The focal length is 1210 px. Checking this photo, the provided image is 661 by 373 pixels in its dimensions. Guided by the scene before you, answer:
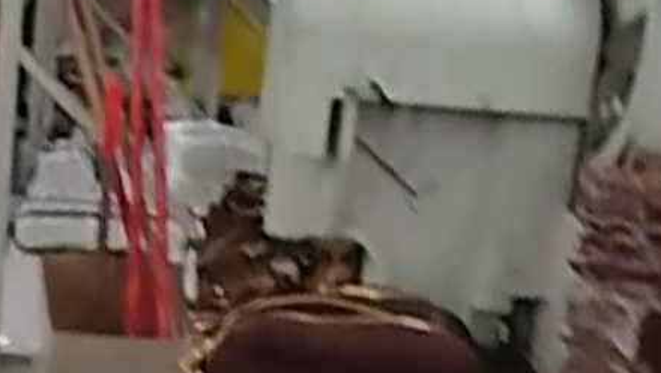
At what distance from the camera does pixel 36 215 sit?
2661mm

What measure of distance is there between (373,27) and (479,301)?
0.963 feet

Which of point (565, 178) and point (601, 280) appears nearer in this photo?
point (601, 280)

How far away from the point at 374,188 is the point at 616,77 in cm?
20.5

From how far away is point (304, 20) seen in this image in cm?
89.6

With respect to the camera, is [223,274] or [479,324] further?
[223,274]

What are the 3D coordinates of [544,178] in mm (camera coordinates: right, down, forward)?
(168, -7, 993)

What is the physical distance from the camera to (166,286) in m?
2.220

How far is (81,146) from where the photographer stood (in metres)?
2.931

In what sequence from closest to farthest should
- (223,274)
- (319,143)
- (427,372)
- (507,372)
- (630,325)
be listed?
1. (630,325)
2. (427,372)
3. (319,143)
4. (507,372)
5. (223,274)

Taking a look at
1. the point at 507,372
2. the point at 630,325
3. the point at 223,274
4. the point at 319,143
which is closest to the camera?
the point at 630,325

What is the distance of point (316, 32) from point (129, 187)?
1270mm

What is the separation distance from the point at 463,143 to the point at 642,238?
0.257 meters

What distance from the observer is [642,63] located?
0.895 metres

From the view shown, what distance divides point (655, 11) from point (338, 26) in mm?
223

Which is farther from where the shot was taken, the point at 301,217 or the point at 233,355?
the point at 301,217

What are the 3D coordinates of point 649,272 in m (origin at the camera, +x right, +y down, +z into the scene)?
(0.183, 0.050, 0.734)

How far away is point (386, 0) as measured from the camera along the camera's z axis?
2.800 ft

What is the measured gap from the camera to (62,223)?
8.392 ft

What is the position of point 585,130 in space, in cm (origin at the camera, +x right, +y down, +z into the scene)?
(19.6, -4.4, 97.6)

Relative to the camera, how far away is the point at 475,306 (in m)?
1.040

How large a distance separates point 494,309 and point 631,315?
29.8 centimetres

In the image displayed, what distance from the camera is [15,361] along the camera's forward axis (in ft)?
6.882
